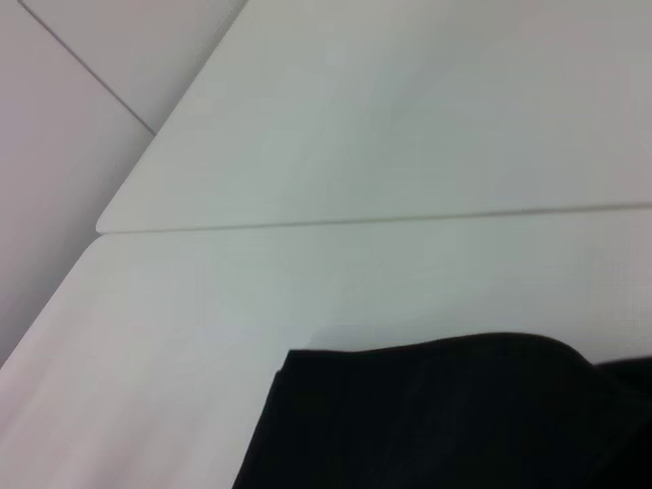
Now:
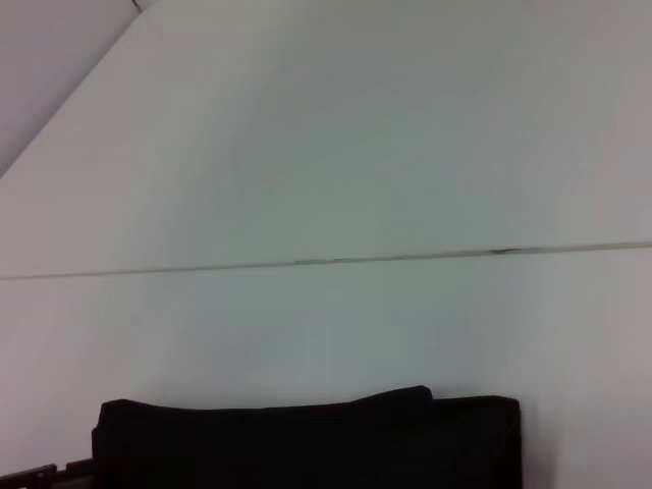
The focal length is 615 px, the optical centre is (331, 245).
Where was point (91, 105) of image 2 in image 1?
[238, 59]
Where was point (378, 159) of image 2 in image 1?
[570, 100]
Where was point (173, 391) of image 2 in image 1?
[359, 347]
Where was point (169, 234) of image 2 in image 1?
[335, 188]
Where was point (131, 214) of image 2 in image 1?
[293, 168]
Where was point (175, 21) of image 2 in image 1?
out of view
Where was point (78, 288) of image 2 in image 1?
[249, 242]
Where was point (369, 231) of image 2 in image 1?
[567, 182]
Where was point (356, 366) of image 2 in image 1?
[567, 329]
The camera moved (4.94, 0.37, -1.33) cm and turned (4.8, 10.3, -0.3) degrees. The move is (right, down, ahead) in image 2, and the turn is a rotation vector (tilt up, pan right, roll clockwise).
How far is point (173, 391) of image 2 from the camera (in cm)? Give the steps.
Match in image 1: (359, 347)
Lens distortion: small
Without the rotation = (359, 347) rotated by (-4.8, -10.3, 0.3) degrees = (247, 402)
Disparity in x = 247 - 173 = 74 px
Pixels from centre = 247 - 331 = -84 px
Depth = (focal length * move right - pixels from centre * move ahead) / disparity = (615 * 4.94 - (-84) * (-1.33)) / 74 = (3038.1 - 111.72) / 74 = 2926.38 / 74 = 39.5 cm
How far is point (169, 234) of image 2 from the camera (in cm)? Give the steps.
Match in image 1: (335, 188)
Lens distortion: small
Without the rotation = (335, 188) rotated by (-4.8, -10.3, 0.3) degrees = (224, 239)
Disparity in x = 224 - 169 = 55 px
Pixels from centre = 224 - 331 = -107 px
Depth = (focal length * move right - pixels from centre * move ahead) / disparity = (615 * 4.94 - (-107) * (-1.33)) / 55 = (3038.1 - 142.31) / 55 = 2895.79 / 55 = 52.7 cm
